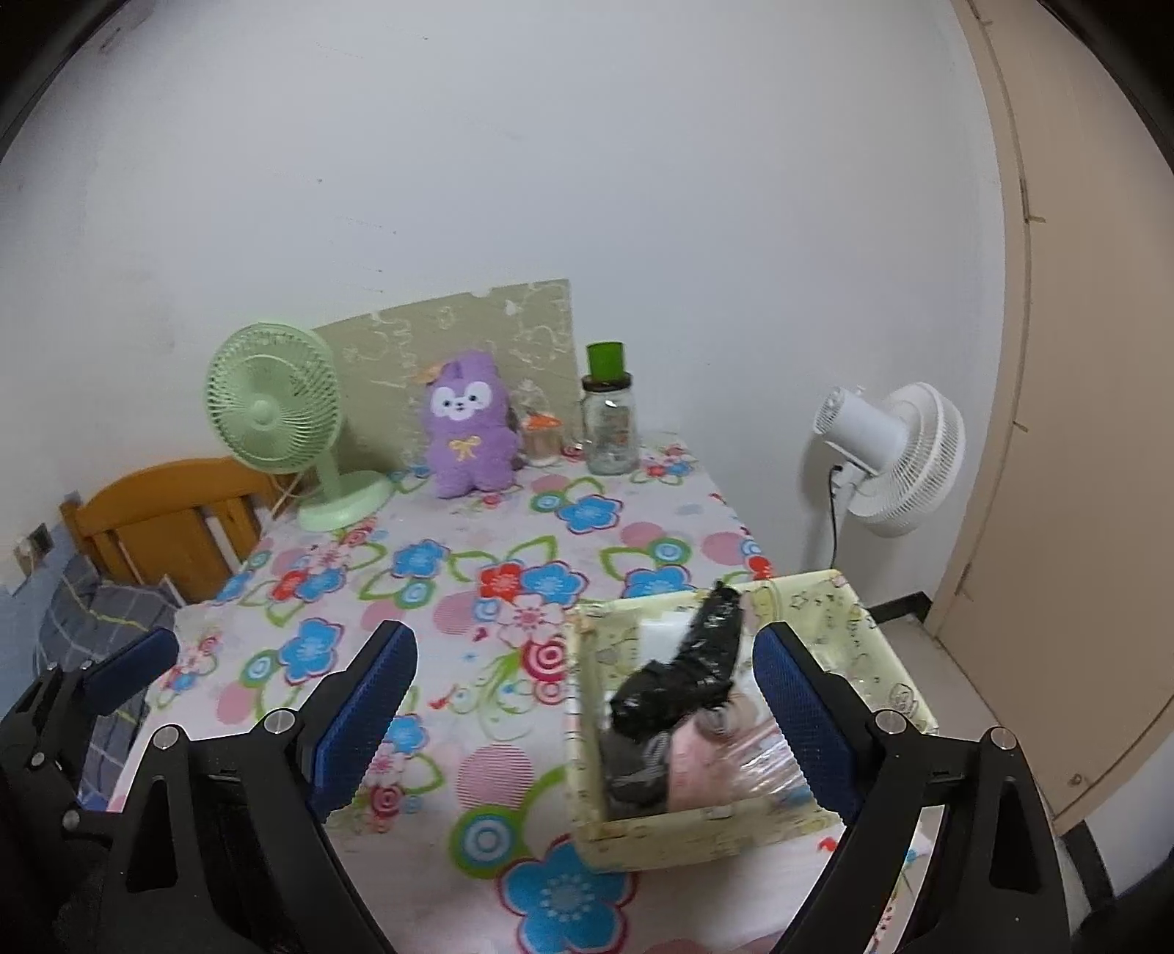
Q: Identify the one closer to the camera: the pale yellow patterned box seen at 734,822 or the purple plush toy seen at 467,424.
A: the pale yellow patterned box
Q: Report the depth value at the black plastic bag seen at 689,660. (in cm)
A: 23.3 cm
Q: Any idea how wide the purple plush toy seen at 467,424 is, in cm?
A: 12.8 cm
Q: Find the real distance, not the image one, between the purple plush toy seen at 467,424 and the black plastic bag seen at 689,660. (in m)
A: 0.502 m
